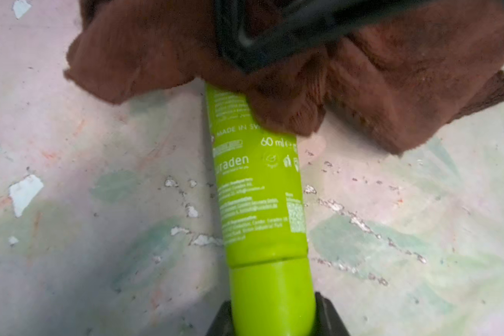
If this photo were flipped top to bottom, which half would the part of the brown cloth at pixel (411,71) appear in, left or right?
Right
In a 1x2 grid whose cells are indexed by increasing x, which cell contains the brown cloth at pixel (411,71), column 0 or column 1?
Column 1
